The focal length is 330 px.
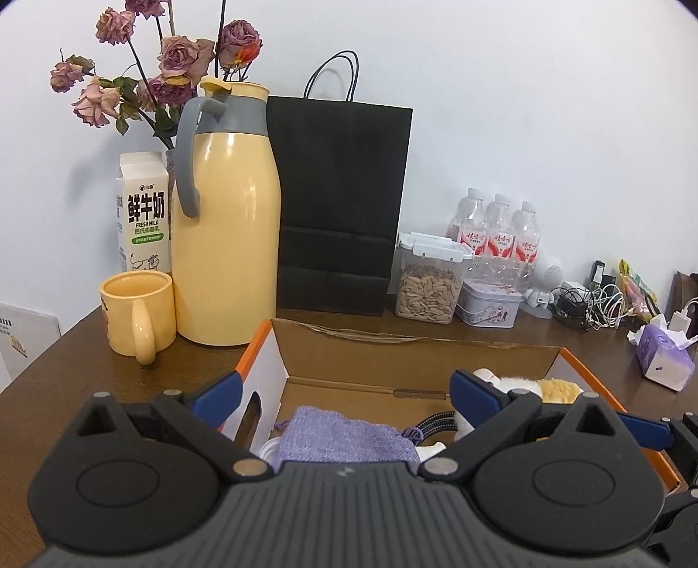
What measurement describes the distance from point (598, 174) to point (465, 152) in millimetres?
383

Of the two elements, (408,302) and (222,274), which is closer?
(222,274)

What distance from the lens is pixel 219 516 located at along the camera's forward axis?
4.3cm

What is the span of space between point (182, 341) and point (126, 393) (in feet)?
0.388

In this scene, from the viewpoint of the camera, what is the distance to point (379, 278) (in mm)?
512

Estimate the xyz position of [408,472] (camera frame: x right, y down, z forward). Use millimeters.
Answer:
(13, 36, 58)

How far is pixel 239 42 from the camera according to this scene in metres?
0.309

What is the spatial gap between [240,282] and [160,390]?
153 millimetres

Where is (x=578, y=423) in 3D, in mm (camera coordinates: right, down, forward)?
(65, 37, 68)

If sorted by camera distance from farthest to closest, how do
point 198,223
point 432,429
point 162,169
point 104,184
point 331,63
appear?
point 104,184 → point 331,63 → point 162,169 → point 198,223 → point 432,429

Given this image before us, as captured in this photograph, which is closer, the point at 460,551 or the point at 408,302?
the point at 460,551

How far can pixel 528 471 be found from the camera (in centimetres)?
5.2

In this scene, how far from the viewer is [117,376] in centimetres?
28.3

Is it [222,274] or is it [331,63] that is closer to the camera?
[222,274]

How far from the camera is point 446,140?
1.806 feet

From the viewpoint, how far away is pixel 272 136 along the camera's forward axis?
44.8 cm

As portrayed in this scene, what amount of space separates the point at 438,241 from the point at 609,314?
0.494m

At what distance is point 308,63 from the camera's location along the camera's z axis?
487 millimetres

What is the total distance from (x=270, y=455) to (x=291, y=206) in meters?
0.366

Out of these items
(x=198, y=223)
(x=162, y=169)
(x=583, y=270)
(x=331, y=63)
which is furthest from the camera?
(x=583, y=270)

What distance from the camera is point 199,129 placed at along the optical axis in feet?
1.040

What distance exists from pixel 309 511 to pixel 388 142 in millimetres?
476

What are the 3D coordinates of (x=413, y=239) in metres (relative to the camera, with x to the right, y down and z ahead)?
(0.110, -0.087, 0.525)
